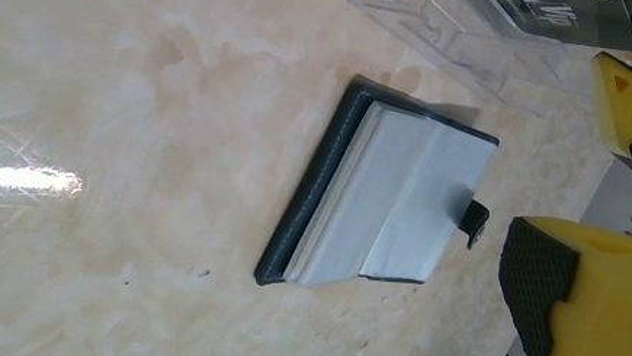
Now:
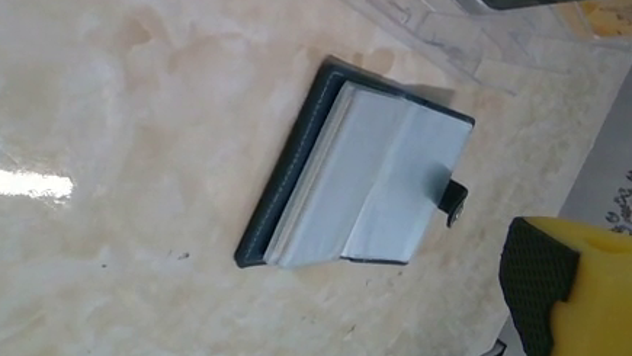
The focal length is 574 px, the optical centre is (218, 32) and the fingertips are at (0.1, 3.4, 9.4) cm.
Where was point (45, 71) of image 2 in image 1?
[79, 91]
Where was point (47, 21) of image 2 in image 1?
[82, 41]
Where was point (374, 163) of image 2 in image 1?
[396, 182]
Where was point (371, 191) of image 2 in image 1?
[392, 209]
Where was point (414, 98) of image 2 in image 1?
[440, 117]
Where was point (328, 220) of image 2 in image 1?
[349, 239]
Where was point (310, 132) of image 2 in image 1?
[335, 152]
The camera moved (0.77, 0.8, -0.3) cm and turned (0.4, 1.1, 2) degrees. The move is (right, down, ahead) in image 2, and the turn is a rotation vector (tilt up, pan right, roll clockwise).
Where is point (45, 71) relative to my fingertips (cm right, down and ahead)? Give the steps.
Match in image 1: (79, 91)
Lens distortion: small
With the camera's turn undone = (79, 91) rotated by (-0.4, -1.1, -2) degrees = (69, 100)
Shift in y = 100 - 71 = 29 px
Pixels from centre = 100 - 32 = 68 px
Depth = (focal length · move down - pixels from centre · move ahead) / shift = (574 · 0.8 - 68 · (-0.3)) / 29 = (459.2 - (-20.4)) / 29 = 479.6 / 29 = 16.5 cm
Right of the camera = (x - centre x) · depth / focal length = (45 - 218) · 16.5 / 574 = -5.0 cm
Down from the camera = (y - centre y) · depth / focal length = (71 - 32) · 16.5 / 574 = 1.1 cm
From the fingertips = (right, down, depth) - fingertips = (-5.0, 1.1, 16.5) - (0.1, 3.4, 9.4) = (-5.1, -2.3, 7.1) cm
Between the fingers? no
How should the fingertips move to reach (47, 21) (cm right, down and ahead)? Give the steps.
Match in image 1: (82, 41)
Lens distortion: small
With the camera's turn undone = (82, 41) rotated by (-0.4, -1.1, -2) degrees = (71, 50)
Shift in y = 50 - 21 = 29 px
Pixels from centre = 50 - 32 = 18 px
Depth = (focal length · move down - pixels from centre · move ahead) / shift = (574 · 0.8 - 18 · (-0.3)) / 29 = (459.2 - (-5.4)) / 29 = 464.6 / 29 = 16.0 cm
Right of the camera = (x - centre x) · depth / focal length = (47 - 218) · 16.0 / 574 = -4.8 cm
Down from the camera = (y - centre y) · depth / focal length = (21 - 32) · 16.0 / 574 = -0.3 cm
From the fingertips = (right, down, depth) - fingertips = (-4.8, -0.3, 16.0) - (0.1, 3.4, 9.4) = (-4.9, -3.7, 6.6) cm
Between the fingers? no
